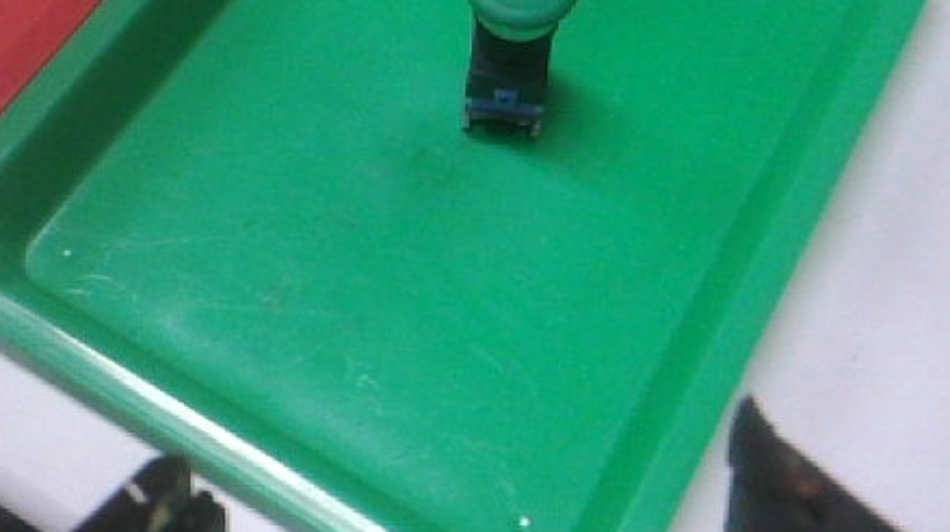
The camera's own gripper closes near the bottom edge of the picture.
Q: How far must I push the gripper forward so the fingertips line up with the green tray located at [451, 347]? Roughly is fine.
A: 234 mm
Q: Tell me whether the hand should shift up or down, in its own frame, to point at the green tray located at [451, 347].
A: down
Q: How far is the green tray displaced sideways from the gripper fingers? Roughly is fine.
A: 4 mm left
